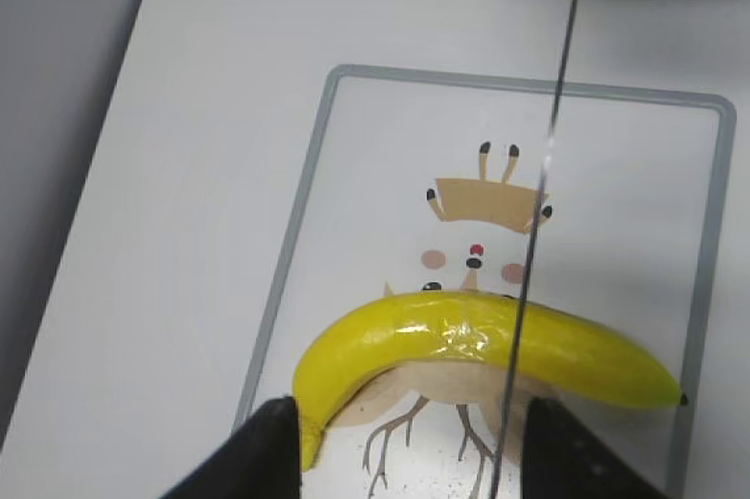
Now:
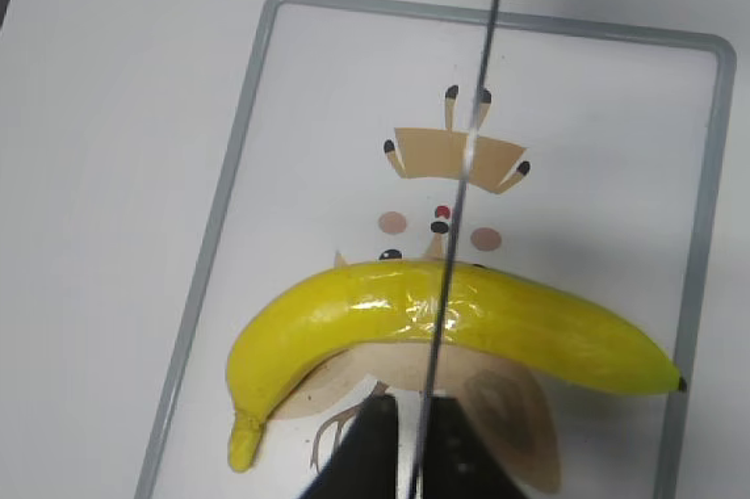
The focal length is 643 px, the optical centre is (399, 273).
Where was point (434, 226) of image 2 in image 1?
[469, 262]
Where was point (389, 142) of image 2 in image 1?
[431, 191]
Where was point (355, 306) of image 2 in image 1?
[399, 330]
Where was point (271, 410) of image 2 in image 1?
[329, 418]
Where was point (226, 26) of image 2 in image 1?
[295, 95]
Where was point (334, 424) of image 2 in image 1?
[382, 432]
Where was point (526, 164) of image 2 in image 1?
[548, 208]
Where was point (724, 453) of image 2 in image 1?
[728, 463]
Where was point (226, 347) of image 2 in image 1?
[292, 365]
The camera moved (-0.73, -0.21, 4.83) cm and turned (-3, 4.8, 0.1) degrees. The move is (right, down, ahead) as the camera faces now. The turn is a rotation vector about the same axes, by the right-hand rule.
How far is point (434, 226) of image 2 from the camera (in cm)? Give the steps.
Match in image 1: (469, 262)
Lens distortion: small
Corrected for the turn = (469, 262) rotated by (3, -4.8, -0.1) degrees = (415, 228)
Parallax in x = 415 - 434 = -19 px
Pixels from centre = 415 - 399 = 16 px
Depth = (focal length · move right - pixels from centre · move ahead) / parallax = (643 · (-0.73) - 16 · 4.83) / (-19) = (-469.39 - 77.28) / (-19) = -546.67 / (-19) = 28.8 cm
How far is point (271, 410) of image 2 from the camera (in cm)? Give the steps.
Match in image 1: (329, 418)
Lens distortion: small
Corrected for the turn = (329, 418) rotated by (3, -4.8, -0.1) degrees = (275, 385)
Parallax in y = 385 - 410 = -25 px
Pixels from centre = 385 - 273 = 112 px
Depth = (focal length · move down - pixels from centre · move ahead) / parallax = (643 · (-0.21) - 112 · 4.83) / (-25) = (-135.03 - 540.96) / (-25) = -675.99 / (-25) = 27.0 cm
